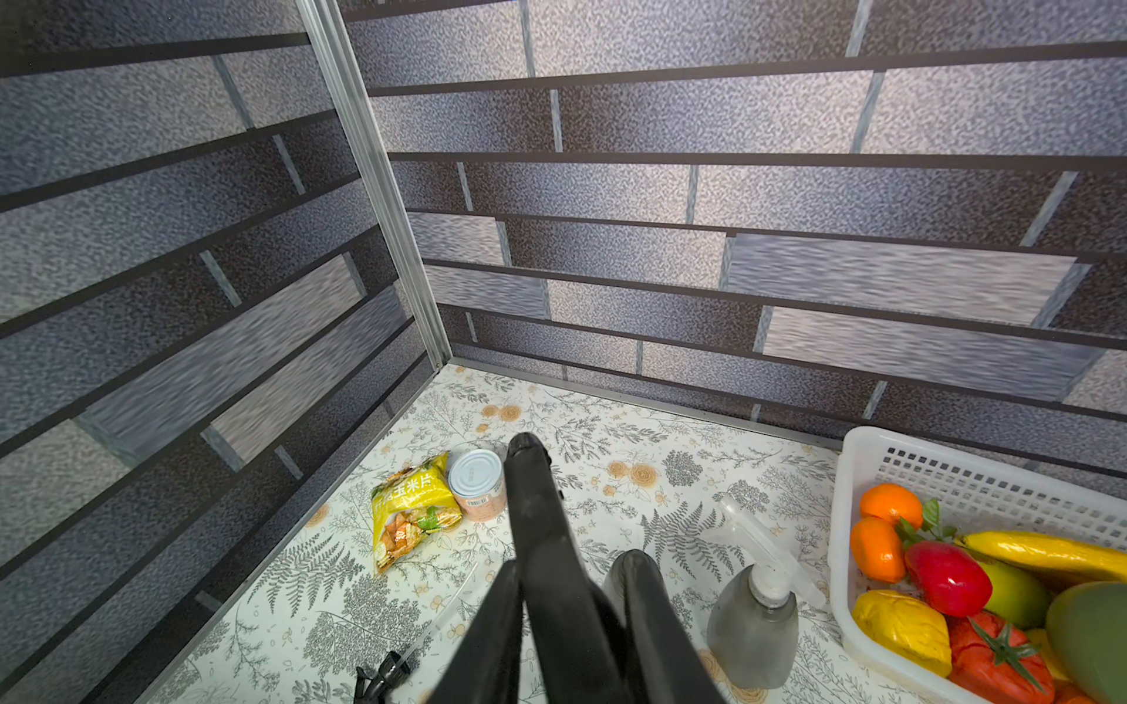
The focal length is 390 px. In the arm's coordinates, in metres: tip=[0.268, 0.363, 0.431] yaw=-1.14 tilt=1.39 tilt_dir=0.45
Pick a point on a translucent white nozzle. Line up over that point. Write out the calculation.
Translucent white nozzle: pixel (769, 581)
Where the gripper would land: (571, 580)
Error right in the picture ≈ 0.139 m
Error up in the picture ≈ 0.110 m
Picture right, in the arm's axes = (cos(yaw), sin(yaw)) = (cos(-1.14), sin(-1.14)) = (0.418, -0.909)
Picture up, in the arm's axes = (-sin(yaw), cos(yaw)) = (0.909, 0.418)
Move = error right × picture right + error up × picture up = 0.139 × (0.418, -0.909) + 0.110 × (0.909, 0.418) = (0.158, -0.080) m
Goal = tip + move = (0.268, 0.363) + (0.158, -0.080) = (0.426, 0.283) m
Length of the move = √(0.158² + (-0.080)²) = 0.177 m
Lined up before the move (within 0.02 m)? 0.177 ≥ 0.02, so no
